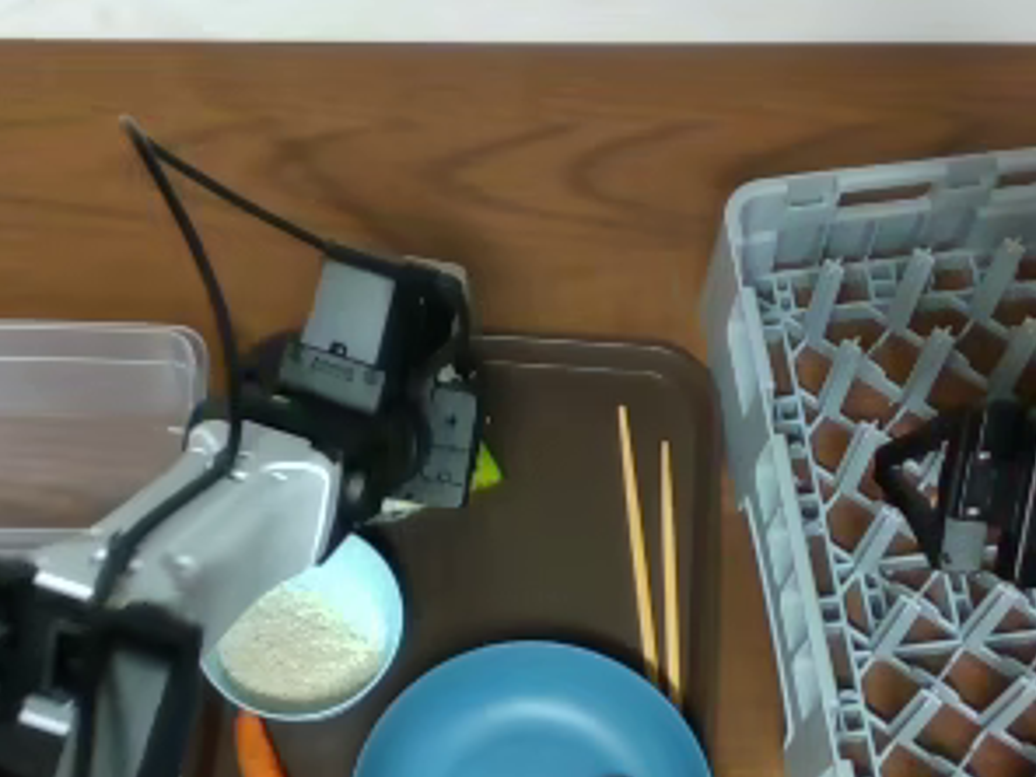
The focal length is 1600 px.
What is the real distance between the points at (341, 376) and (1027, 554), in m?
0.317
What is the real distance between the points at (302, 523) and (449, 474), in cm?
21.5
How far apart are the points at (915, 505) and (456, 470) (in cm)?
29.0
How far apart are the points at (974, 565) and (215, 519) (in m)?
0.289
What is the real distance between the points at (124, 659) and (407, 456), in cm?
33.6
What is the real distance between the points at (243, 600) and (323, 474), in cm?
6.8
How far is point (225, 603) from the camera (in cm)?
60.2
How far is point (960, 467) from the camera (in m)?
0.596
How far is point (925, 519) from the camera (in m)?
0.627
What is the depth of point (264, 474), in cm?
63.8
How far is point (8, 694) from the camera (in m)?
0.538
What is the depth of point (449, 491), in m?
0.863
